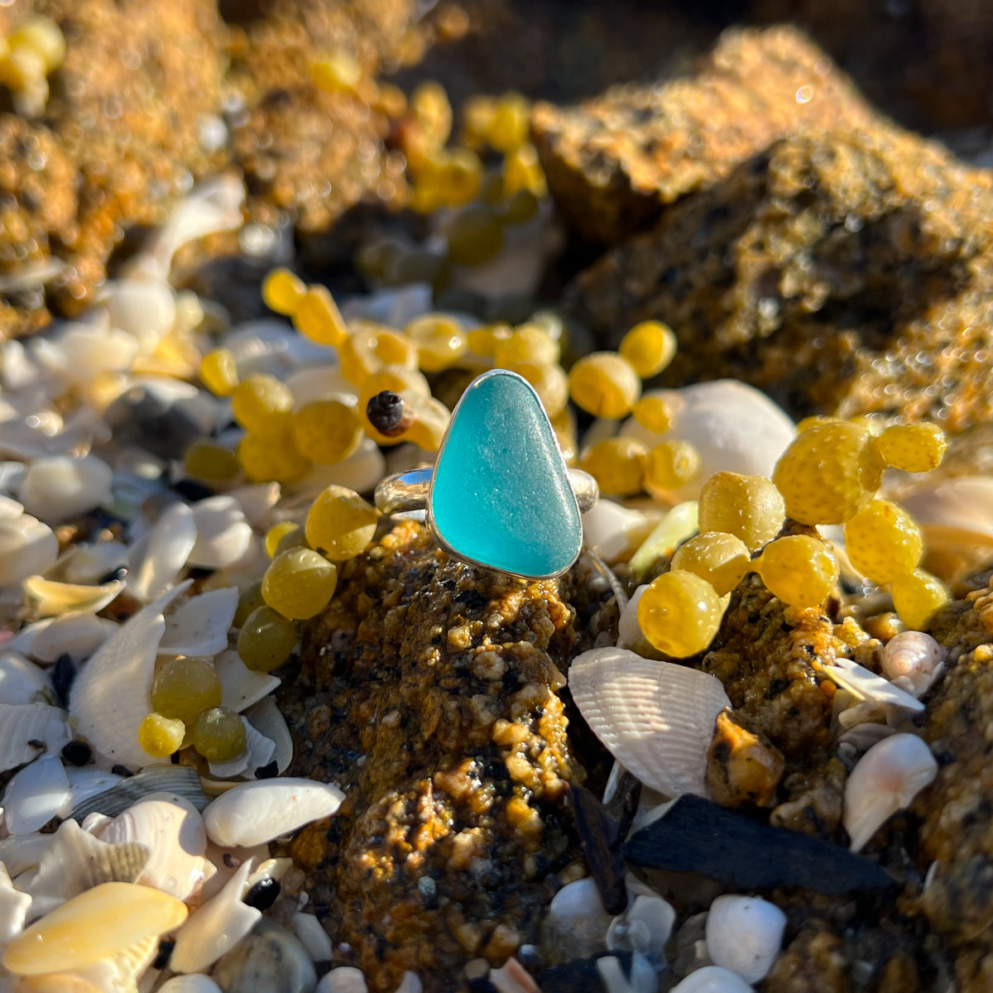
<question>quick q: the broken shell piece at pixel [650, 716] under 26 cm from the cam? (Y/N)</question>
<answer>Y.</answer>
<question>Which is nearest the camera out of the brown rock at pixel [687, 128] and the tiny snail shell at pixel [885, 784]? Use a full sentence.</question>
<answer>Of the brown rock at pixel [687, 128] and the tiny snail shell at pixel [885, 784], the lower depth value goes to the tiny snail shell.</answer>
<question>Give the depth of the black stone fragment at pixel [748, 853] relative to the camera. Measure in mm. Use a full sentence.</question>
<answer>Measured from the camera, the black stone fragment at pixel [748, 853] is 114 mm away.</answer>
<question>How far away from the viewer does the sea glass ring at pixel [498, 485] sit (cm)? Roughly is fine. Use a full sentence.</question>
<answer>The estimated depth of the sea glass ring at pixel [498, 485] from the camera is 12 cm.</answer>
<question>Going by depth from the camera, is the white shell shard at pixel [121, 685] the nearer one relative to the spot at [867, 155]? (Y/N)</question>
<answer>Y.</answer>
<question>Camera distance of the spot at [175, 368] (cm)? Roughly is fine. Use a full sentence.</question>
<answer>The spot at [175, 368] has a depth from the camera of 18 cm.</answer>
